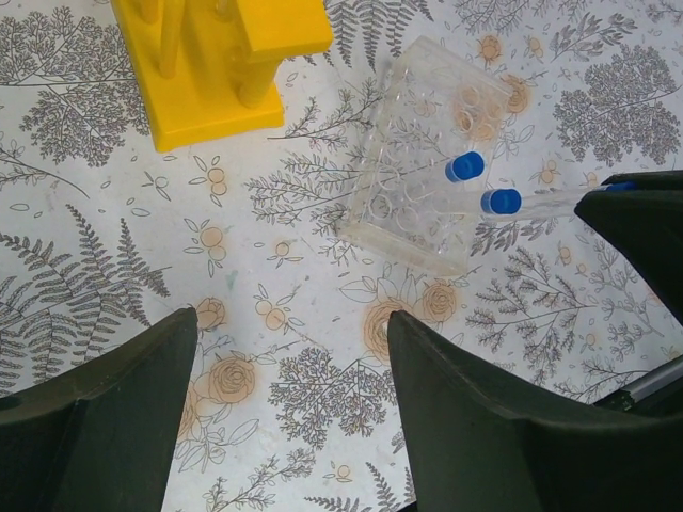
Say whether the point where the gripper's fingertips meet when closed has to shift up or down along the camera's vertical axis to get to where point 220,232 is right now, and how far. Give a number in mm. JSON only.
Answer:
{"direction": "up", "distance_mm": 34}

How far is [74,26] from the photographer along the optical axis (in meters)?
0.241

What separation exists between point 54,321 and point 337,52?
23.8 cm

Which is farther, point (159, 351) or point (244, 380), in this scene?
point (244, 380)

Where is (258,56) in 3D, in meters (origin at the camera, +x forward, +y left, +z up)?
(0.190, 0.035, 0.084)

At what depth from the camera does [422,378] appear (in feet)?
0.372

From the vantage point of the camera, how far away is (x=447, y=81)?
1.081 feet

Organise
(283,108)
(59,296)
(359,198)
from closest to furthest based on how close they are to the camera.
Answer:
(59,296)
(283,108)
(359,198)

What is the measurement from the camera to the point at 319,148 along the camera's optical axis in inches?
11.54

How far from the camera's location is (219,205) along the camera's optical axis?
0.264 metres

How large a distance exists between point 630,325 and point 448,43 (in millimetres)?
265

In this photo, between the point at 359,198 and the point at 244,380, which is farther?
the point at 359,198

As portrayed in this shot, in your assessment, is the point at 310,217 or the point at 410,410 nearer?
the point at 410,410

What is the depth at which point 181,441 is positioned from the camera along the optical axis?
0.795ft

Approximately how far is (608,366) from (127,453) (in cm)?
38.2

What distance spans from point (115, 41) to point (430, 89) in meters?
0.205

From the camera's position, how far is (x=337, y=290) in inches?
11.35

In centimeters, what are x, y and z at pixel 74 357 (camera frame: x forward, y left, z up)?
(22.5, 13.9, -5.3)

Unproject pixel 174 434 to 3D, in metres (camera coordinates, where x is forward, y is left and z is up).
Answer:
(0.122, 0.046, -0.050)

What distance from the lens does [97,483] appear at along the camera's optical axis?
2.87 inches

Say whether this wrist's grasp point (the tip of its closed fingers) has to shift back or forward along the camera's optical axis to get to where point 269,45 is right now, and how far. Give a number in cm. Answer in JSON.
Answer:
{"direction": "forward", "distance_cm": 4.0}

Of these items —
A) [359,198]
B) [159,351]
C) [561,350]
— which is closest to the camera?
[159,351]

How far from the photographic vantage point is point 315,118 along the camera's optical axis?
29.4 centimetres

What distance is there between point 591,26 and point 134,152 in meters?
0.386

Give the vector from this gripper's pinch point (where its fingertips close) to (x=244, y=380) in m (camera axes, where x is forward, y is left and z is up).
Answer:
(0.111, 0.040, -0.051)

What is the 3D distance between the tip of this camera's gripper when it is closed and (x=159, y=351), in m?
0.050

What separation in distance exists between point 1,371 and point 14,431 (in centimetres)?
21.0
